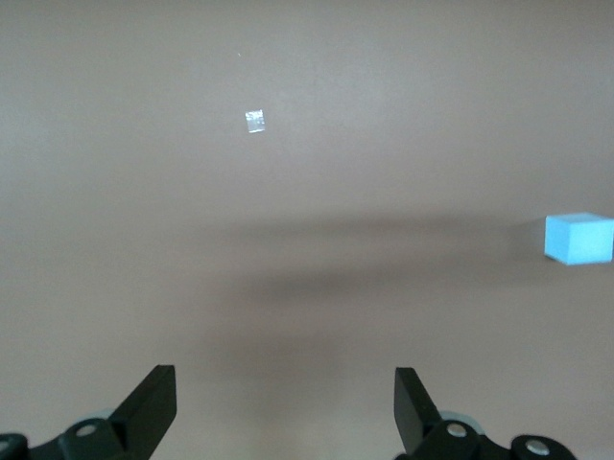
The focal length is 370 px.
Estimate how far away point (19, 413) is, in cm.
67.5
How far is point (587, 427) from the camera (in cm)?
65.0
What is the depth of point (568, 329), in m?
0.60
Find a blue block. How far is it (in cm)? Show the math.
Pixel: (578, 239)
Edge pixels: (578, 214), (578, 264)
Size in pixels = 264 - 214 = 50 px
True size: about 7.4 cm
Distance from the camera = focal length * true size / size in pixels = 370 * 7.4 / 50 = 54.8 cm
